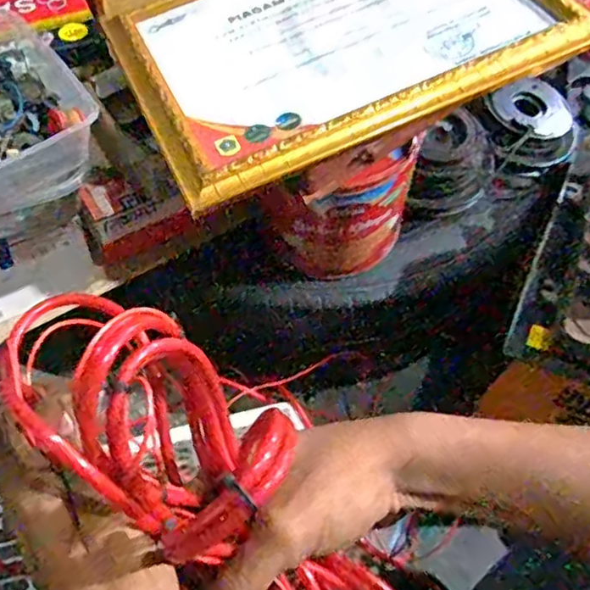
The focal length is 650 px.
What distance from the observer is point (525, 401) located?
24.80 inches

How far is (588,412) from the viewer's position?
1.961 feet

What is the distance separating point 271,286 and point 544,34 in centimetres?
33.8

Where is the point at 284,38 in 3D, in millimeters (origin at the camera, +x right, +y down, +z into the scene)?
(-9, -214, 525)

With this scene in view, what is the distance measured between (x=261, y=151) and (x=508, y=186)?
1.253 ft

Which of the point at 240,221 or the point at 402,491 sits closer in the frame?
the point at 402,491

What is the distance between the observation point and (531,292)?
2.090 ft

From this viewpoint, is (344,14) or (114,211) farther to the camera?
(114,211)

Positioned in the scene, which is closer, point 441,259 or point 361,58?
point 361,58

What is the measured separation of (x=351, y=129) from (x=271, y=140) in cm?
5.7

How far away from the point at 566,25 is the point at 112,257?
0.444 metres

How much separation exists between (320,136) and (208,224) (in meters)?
0.230

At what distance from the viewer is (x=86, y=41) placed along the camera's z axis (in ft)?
1.872

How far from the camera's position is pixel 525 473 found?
0.342 m

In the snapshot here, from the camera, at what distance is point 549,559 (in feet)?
1.323

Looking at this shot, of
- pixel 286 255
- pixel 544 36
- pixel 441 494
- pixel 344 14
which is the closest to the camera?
pixel 441 494

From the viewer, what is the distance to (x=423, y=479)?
1.087ft

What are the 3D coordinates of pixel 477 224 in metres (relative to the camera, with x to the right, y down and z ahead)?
(0.199, -0.079, 0.722)

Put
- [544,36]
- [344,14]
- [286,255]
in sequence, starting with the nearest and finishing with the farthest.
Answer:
1. [544,36]
2. [344,14]
3. [286,255]

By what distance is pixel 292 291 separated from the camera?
2.213 feet

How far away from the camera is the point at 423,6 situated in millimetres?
523

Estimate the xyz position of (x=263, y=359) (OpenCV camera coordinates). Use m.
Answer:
(-0.035, 0.067, 0.691)

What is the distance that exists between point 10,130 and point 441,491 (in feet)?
1.301
